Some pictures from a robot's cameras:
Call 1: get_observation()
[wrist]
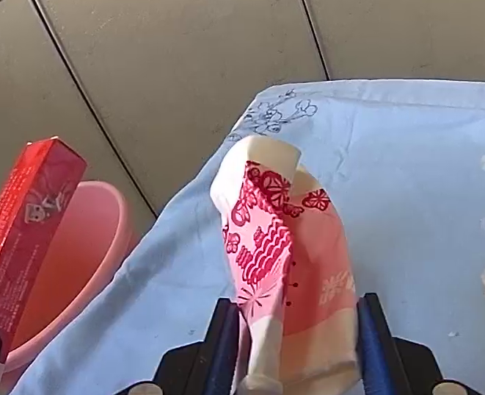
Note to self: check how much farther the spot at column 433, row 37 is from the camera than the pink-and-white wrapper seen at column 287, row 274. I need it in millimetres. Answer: 586
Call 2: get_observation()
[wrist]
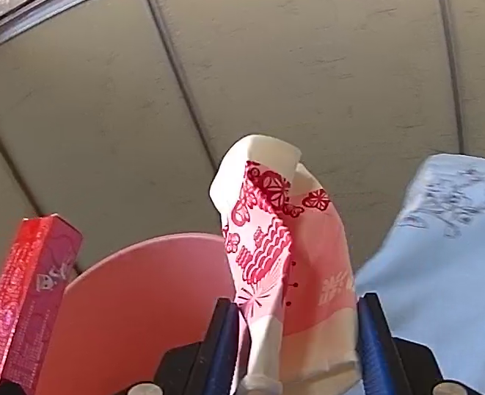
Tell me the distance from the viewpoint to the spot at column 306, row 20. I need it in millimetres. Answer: 579
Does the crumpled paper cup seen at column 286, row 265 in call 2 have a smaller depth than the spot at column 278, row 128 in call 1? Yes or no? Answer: yes
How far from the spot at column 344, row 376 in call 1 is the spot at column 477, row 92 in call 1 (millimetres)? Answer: 281
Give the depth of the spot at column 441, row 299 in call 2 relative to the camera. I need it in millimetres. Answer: 255
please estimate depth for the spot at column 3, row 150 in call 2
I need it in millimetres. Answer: 753
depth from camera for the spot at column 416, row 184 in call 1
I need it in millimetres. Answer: 279
